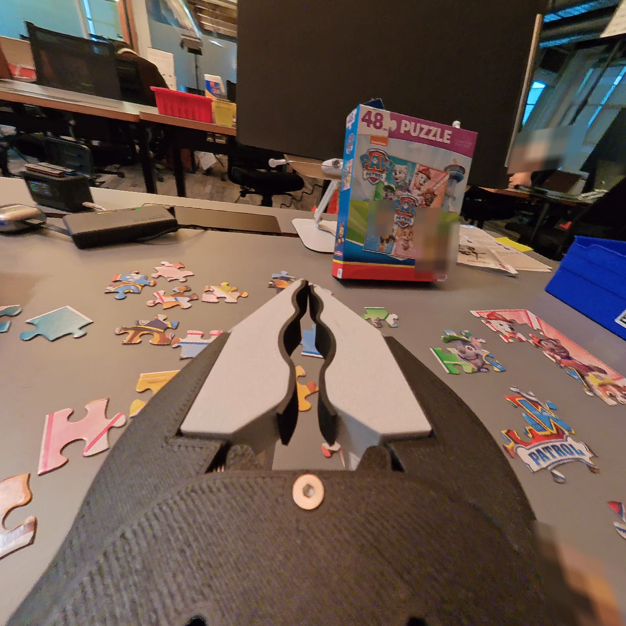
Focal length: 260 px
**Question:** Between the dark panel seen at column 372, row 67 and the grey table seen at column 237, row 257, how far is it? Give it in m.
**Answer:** I get 0.33 meters.

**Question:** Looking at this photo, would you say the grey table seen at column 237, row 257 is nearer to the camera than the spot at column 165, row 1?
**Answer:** Yep.

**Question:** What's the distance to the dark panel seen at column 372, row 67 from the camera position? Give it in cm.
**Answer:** Its depth is about 37 centimeters.

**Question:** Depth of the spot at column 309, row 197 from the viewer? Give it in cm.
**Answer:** About 353 centimeters from the camera.

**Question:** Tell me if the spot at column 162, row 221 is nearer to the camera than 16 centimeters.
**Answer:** Nope.

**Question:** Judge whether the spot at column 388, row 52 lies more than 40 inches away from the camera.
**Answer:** Nope.

